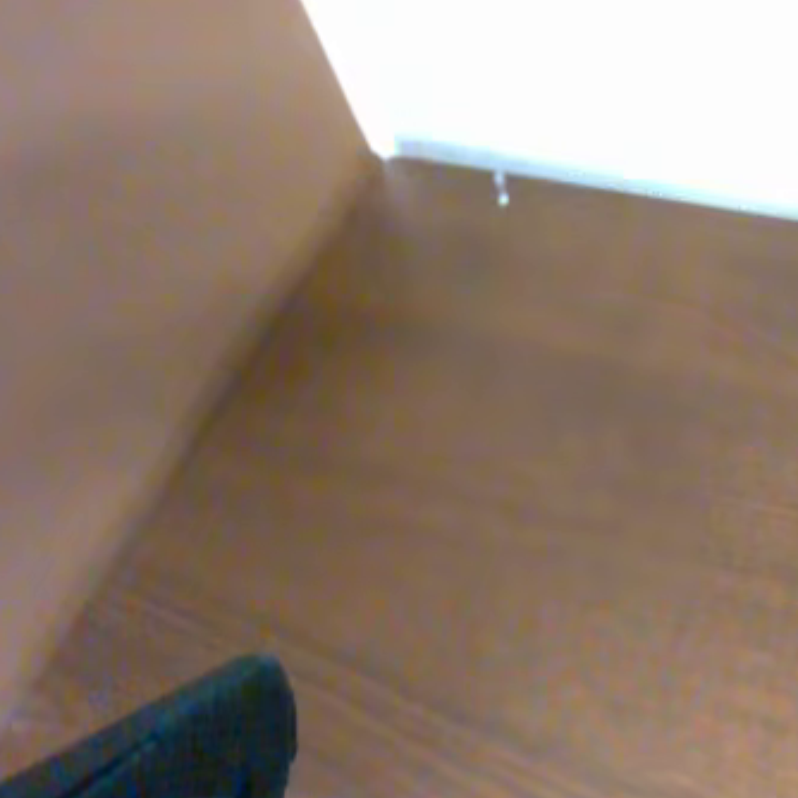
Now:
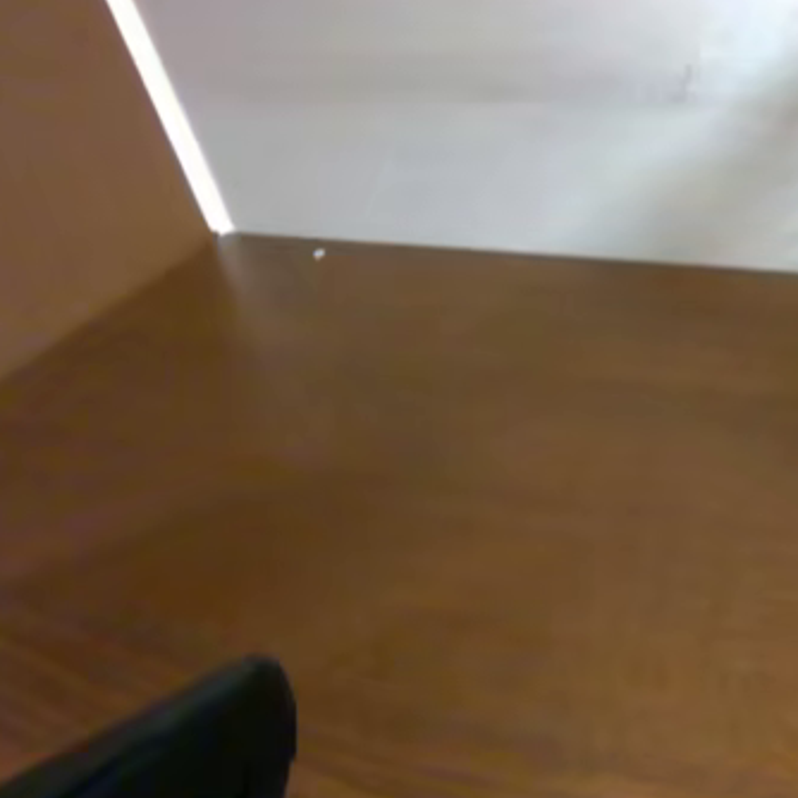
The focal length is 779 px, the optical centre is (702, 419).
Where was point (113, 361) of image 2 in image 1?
[330, 354]
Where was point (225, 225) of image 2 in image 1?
[389, 148]
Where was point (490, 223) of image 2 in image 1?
[691, 174]
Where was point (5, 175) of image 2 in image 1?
[195, 163]
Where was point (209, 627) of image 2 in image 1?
[542, 716]
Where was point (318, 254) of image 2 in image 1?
[500, 196]
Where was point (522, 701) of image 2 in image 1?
out of view
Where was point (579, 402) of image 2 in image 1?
out of view
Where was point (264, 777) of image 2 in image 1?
on the gripper
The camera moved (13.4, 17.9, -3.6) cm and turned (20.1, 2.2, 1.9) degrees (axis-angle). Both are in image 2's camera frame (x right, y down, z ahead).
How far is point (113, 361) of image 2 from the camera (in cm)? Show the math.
Same point in image 1: (330, 354)
Lens distortion: too large to triangulate
Depth by eye ≈ 51.5 cm
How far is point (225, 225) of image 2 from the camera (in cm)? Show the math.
Same point in image 1: (389, 148)
Lens distortion: small
Corrected for the turn = (389, 148) rotated by (-20.1, -2.2, -1.9) degrees = (367, 440)
Shift in y = 440 - 225 = 215 px
Pixels from centre = 440 - 419 = 21 px
Depth = (focal length · move down - pixels from centre · move ahead) / shift = (779 · 17.9 - 21 · (-3.6)) / 215 = (13944.1 - (-75.6)) / 215 = 14019.7 / 215 = 65.2 cm
